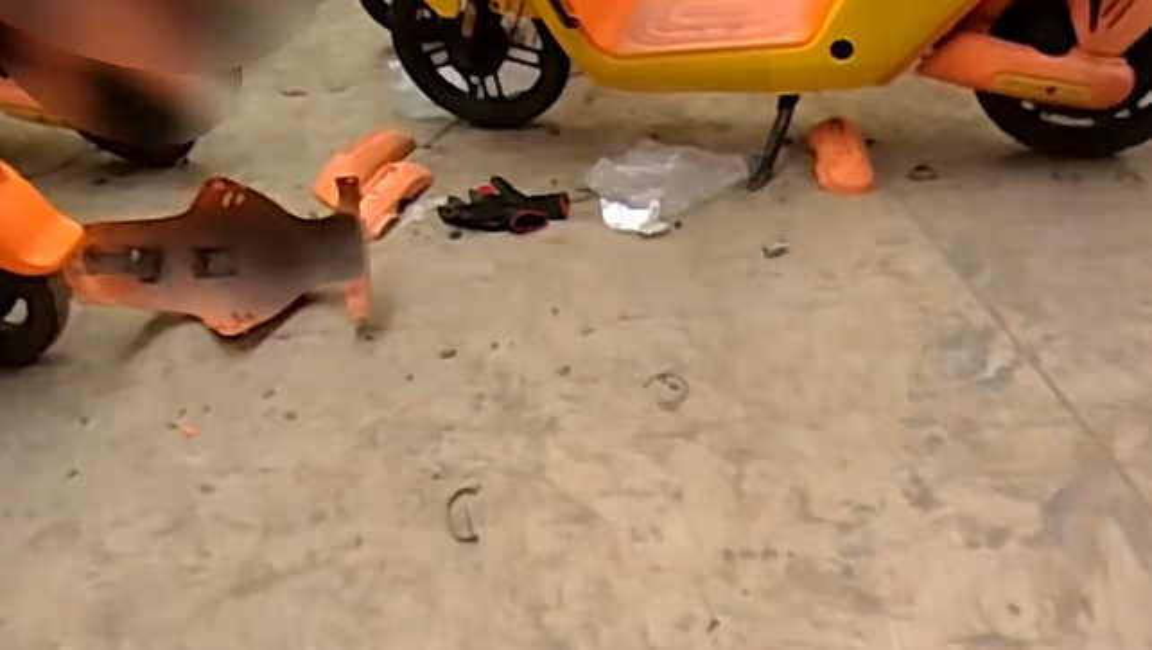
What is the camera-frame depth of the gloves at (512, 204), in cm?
187.4
